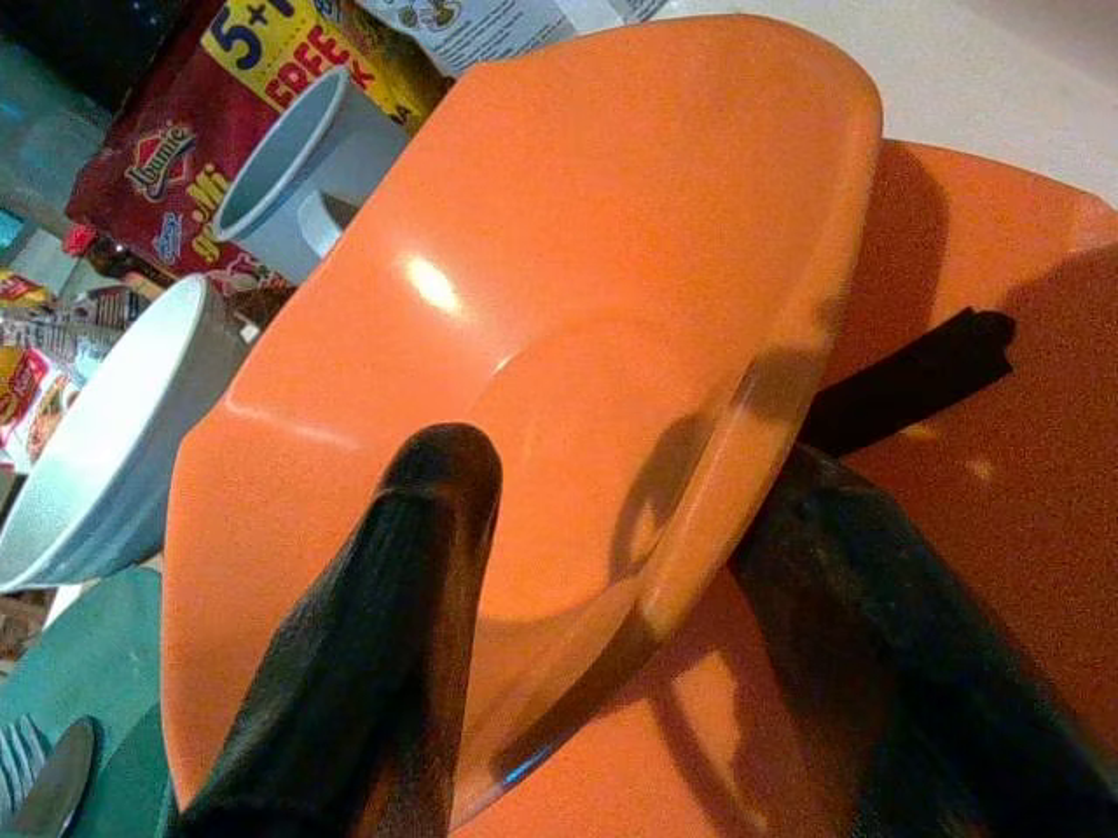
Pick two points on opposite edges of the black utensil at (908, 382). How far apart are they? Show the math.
Real span ≈ 1.2 cm
Edges: (892, 354), (929, 417)
Apparent span = √((929 - 892)² + (417 - 354)²) = 73 px
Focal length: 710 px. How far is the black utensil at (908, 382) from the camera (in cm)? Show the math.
Depth = focal length · real span / apparent span = 710 · 1.2 / 73 = 11.7 cm
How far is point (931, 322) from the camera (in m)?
0.120
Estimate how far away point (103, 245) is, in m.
0.394
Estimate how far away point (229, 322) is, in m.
0.330
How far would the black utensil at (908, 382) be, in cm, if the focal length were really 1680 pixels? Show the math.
Depth = focal length · real span / apparent span = 1680 · 1.2 / 73 = 27.6 cm
